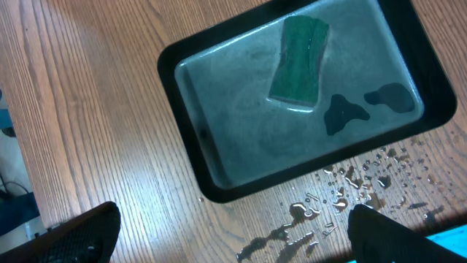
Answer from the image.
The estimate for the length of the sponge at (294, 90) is 9 cm.
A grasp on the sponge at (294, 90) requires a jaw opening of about 4 cm.
